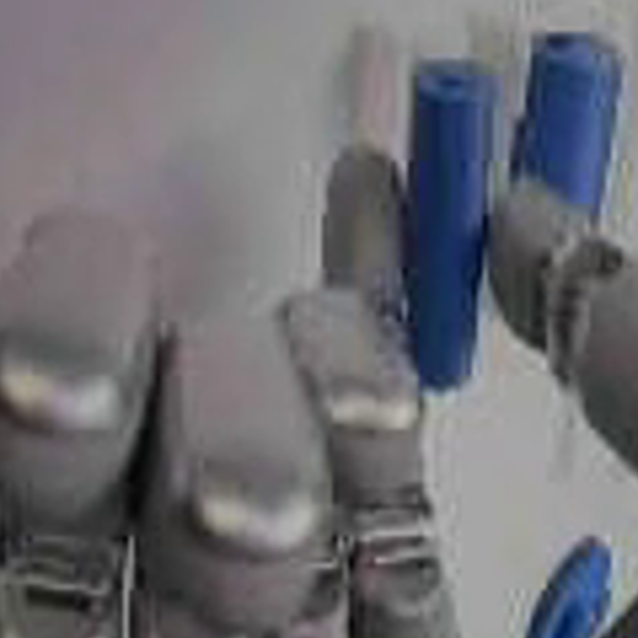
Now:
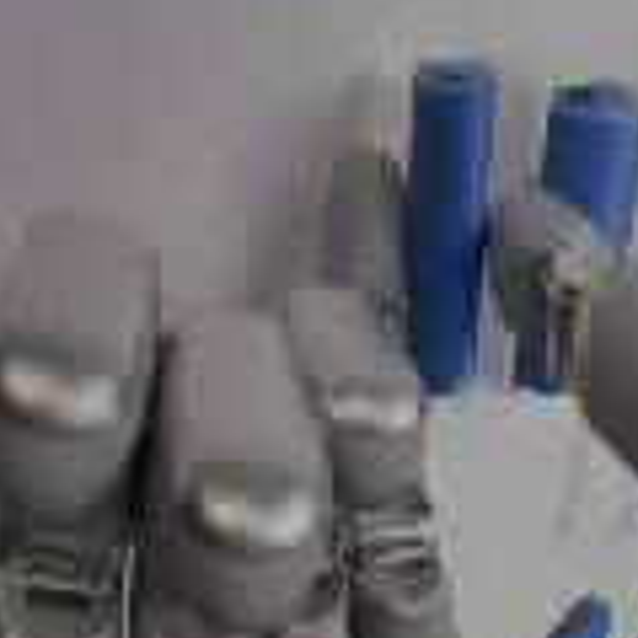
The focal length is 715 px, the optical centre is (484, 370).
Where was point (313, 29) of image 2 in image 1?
out of view
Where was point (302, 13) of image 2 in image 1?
out of view
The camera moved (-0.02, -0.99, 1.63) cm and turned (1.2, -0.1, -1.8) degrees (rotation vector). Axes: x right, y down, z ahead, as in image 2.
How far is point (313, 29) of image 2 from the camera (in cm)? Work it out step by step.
Same point in image 1: out of view, so can't triangulate
Estimated depth ≈ 12.2 cm
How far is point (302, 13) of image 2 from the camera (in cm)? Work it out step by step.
Same point in image 1: out of view, so can't triangulate
Estimated depth ≈ 12.0 cm
